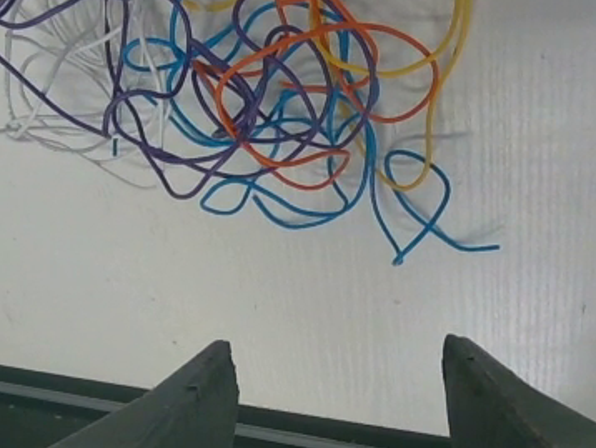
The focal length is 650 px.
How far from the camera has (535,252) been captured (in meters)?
0.254

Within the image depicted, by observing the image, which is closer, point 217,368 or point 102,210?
point 217,368

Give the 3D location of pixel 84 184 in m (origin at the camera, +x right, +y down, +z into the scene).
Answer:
(-0.105, -0.019, 0.326)

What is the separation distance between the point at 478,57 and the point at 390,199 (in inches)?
2.67

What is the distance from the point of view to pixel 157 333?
364 mm

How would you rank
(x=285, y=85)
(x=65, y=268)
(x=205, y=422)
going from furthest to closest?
(x=65, y=268)
(x=285, y=85)
(x=205, y=422)

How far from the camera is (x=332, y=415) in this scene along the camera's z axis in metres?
0.347

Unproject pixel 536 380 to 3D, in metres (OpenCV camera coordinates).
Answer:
(0.109, 0.071, 0.285)

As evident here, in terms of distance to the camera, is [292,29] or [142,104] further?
[142,104]

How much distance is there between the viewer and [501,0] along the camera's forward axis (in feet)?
0.705

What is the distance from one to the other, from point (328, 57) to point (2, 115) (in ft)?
0.582

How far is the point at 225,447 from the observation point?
0.131m

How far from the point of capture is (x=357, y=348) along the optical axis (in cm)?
31.5

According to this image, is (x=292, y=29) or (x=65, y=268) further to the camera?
(x=65, y=268)

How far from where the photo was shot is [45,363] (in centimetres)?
41.7

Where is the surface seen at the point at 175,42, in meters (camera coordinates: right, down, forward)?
(-0.048, -0.072, 0.266)

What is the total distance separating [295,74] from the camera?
0.835ft

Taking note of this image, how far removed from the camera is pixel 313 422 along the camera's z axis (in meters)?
0.357

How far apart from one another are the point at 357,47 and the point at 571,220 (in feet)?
0.341

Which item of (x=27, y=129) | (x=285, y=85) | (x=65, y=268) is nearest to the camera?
(x=285, y=85)

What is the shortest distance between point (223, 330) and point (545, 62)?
0.682 feet

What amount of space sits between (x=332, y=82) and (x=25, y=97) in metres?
0.155

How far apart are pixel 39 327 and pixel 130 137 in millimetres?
169
